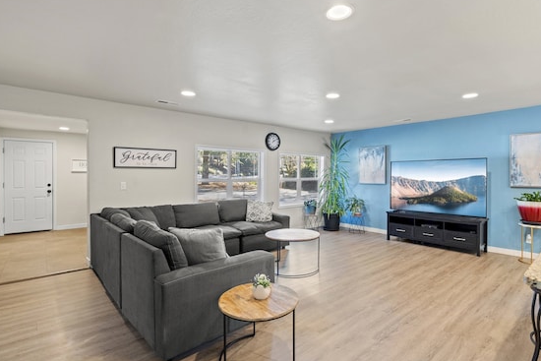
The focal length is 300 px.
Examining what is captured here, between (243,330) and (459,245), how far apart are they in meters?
4.15

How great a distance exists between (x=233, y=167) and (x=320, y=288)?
3255 millimetres

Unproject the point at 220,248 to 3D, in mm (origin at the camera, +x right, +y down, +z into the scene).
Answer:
(-428, 592, 2642)

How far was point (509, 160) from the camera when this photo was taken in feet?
15.4

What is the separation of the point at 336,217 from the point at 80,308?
16.9 ft

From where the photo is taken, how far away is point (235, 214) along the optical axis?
210 inches

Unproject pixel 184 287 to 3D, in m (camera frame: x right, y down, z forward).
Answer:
(-0.61, 0.76, 2.18)

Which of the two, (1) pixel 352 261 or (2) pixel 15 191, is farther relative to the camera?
(2) pixel 15 191

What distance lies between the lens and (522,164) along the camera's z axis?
14.8 feet

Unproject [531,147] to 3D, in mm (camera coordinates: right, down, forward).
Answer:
(4051, -517, 4422)

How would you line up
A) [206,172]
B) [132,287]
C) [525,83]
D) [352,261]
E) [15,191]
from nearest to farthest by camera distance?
[132,287] → [525,83] → [352,261] → [206,172] → [15,191]

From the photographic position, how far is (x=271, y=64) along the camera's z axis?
2895 millimetres

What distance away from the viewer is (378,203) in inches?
262

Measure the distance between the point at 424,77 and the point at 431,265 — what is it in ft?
8.90

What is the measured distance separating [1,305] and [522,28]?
523 cm

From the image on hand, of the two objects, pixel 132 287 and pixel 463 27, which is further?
pixel 132 287

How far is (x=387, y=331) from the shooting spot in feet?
8.20

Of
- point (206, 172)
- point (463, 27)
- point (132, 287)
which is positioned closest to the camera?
point (463, 27)

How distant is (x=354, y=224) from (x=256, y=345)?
17.2 ft

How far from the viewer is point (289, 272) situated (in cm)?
401

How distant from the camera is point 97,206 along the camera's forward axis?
14.6 ft

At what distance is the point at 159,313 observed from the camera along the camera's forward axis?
6.98 ft

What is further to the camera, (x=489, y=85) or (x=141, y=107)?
(x=141, y=107)
